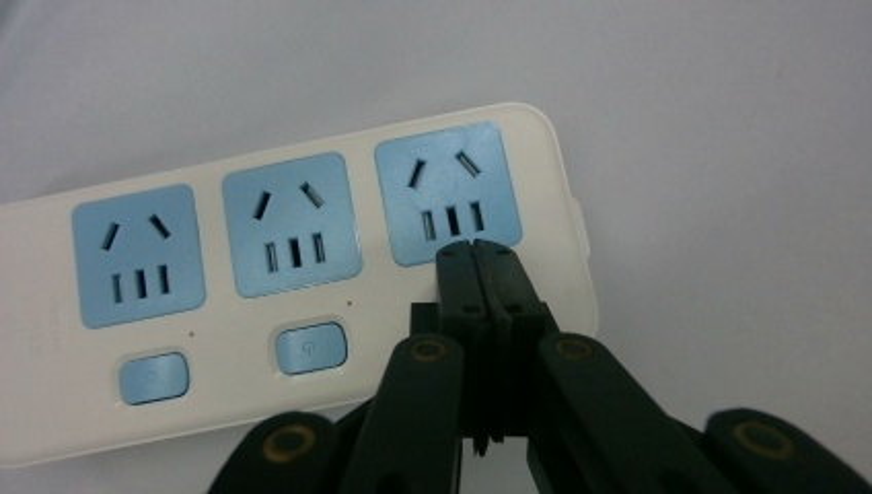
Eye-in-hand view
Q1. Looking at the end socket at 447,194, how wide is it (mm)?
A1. 34 millimetres

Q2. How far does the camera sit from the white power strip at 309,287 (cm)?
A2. 11.5 centimetres

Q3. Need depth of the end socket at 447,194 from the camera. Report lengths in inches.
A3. 4.6 inches

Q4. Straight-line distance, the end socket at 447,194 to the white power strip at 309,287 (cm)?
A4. 4.3 centimetres

